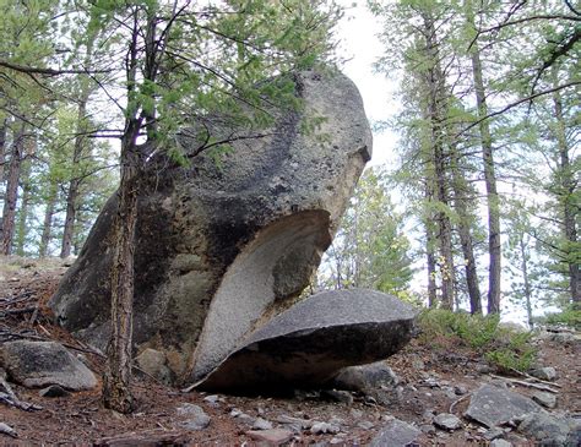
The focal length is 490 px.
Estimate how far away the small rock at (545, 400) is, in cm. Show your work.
Edge pixels: (532, 394), (556, 403)
Real size ≈ 30.9 cm
Size in pixels = √((556 − 532)² + (403 − 394)²) = 26 px
Distance = focal length × real size / size in pixels = 490 × 30.9 / 26 = 582.3 cm
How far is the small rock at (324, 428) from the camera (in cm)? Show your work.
Edge pixels: (309, 428), (339, 428)
Real size ≈ 25.5 cm
Size in pixels = 339 − 309 = 30 px
Distance = focal length × real size / size in pixels = 490 × 25.5 / 30 = 416.5 cm
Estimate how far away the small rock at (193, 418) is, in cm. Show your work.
Edge pixels: (177, 417), (210, 417)
Real size ≈ 28.2 cm
Size in pixels = 210 − 177 = 33 px
Distance = focal length × real size / size in pixels = 490 × 28.2 / 33 = 418.7 cm
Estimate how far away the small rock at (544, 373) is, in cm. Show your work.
Edge pixels: (529, 372), (556, 372)
Real size ≈ 38.9 cm
Size in pixels = 556 − 529 = 27 px
Distance = focal length × real size / size in pixels = 490 × 38.9 / 27 = 706.0 cm
